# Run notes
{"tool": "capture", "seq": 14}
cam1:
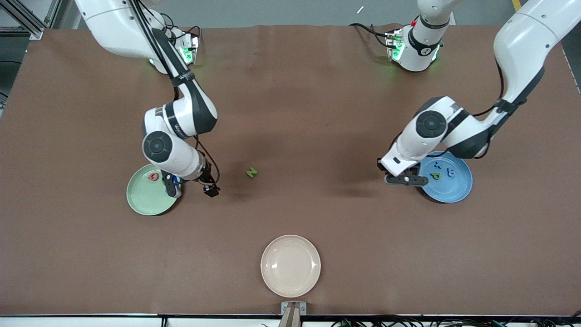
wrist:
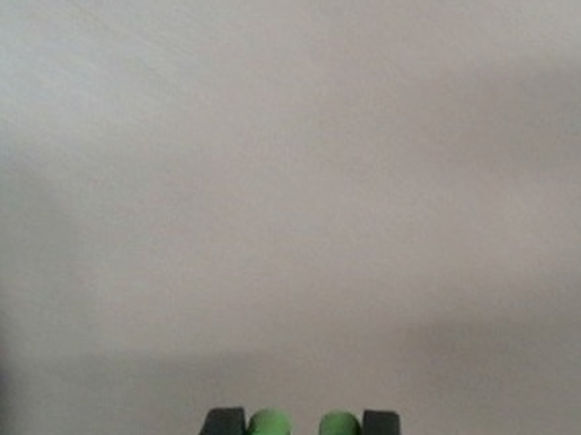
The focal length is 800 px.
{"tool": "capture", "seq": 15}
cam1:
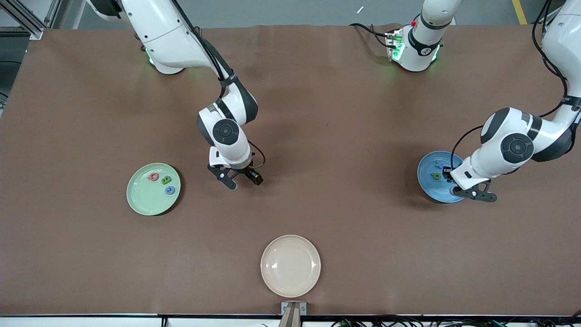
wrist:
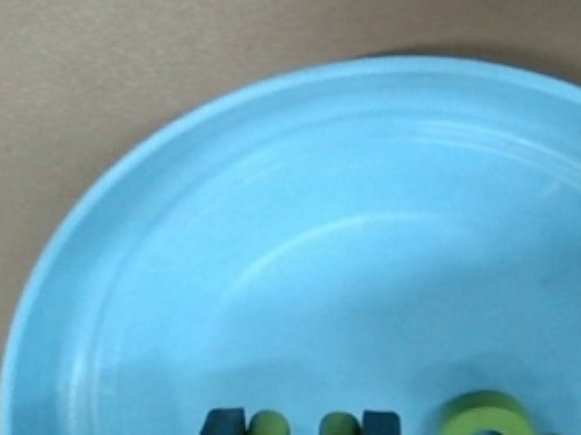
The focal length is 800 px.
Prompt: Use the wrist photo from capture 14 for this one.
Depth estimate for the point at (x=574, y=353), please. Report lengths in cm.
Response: 22.2

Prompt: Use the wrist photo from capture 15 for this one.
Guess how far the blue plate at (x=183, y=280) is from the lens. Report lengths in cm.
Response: 20.5

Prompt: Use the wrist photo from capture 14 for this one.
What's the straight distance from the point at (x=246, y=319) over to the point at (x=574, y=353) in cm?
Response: 9.4

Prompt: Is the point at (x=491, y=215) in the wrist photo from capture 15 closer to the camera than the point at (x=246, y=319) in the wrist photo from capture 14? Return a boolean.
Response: True

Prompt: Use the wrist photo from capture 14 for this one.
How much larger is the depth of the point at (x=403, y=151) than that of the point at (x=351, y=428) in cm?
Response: 6.4

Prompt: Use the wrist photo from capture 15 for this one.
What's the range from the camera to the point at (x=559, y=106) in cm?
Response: 16.1

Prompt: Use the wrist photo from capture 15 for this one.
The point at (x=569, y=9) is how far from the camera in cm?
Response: 17.8

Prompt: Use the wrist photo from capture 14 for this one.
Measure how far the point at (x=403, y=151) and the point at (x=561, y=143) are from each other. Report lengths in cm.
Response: 4.3

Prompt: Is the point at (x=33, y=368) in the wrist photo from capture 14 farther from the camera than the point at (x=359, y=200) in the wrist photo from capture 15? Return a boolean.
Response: True

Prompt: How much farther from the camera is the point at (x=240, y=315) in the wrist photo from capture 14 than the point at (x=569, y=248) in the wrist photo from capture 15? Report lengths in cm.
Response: 4.3

